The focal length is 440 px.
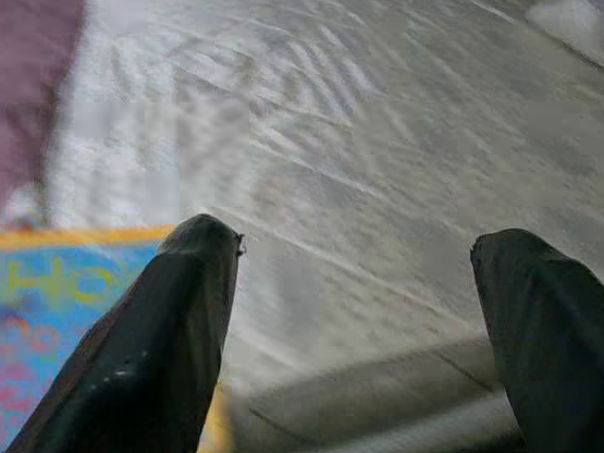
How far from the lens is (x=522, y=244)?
0.281 ft

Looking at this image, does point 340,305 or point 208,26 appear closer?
point 340,305

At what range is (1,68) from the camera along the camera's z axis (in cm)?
51.5

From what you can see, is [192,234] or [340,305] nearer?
[192,234]

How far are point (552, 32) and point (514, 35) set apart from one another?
79 mm

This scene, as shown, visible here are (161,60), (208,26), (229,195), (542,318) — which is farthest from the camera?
(208,26)

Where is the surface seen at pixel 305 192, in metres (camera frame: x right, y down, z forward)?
(0.004, -0.034, 0.450)

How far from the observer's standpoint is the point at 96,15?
71.0 centimetres

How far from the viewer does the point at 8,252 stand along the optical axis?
1.137 ft

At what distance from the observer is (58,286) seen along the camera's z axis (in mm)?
332

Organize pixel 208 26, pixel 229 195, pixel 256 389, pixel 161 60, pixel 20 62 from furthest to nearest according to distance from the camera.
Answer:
pixel 208 26 → pixel 161 60 → pixel 20 62 → pixel 229 195 → pixel 256 389

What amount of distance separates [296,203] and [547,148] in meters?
0.34

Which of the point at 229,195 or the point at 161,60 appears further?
the point at 161,60

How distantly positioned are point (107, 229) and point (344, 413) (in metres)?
0.24

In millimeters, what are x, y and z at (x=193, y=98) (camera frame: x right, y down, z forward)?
(-135, -159, 559)

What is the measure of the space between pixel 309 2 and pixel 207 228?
0.86m

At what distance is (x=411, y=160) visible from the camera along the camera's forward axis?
1.651 feet

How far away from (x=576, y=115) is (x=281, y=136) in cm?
43.4

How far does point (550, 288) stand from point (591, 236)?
449 millimetres

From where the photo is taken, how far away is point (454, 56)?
729mm

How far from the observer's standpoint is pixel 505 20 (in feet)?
2.90

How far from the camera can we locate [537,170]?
1.688ft

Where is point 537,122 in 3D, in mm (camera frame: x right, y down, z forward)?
(322, -142, 597)
